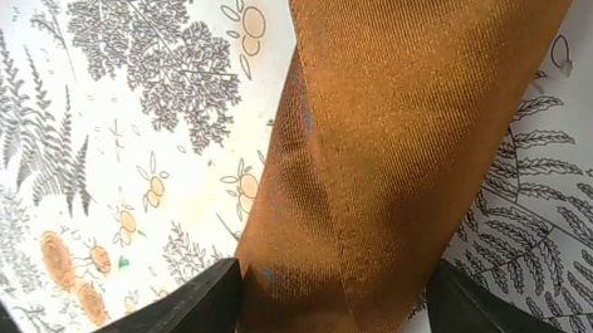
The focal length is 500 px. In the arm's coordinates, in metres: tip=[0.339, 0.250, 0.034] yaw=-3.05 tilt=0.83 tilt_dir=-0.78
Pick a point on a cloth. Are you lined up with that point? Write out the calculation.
Cloth: at (430, 5)
Where the gripper would land if lowered vertically: (332, 270)
Error right in the image ≈ 0.036 m
Error up in the image ≈ 0.070 m
Image right, in the arm's axes = (cos(yaw), sin(yaw)) = (cos(-3.05), sin(-3.05)) = (-0.996, -0.091)
Image up, in the arm's axes = (-sin(yaw), cos(yaw)) = (0.091, -0.996)
Move = error right × image right + error up × image up = 0.036 × (-0.996, -0.091) + 0.070 × (0.091, -0.996) = (-0.029, -0.073) m
New position = tip + move = (0.339, 0.250) + (-0.029, -0.073) = (0.310, 0.177) m
Distance to move = √((-0.029)² + (-0.073)²) = 0.079 m
Lined up (within 0.02 m)? 0.079 ≥ 0.02, so no
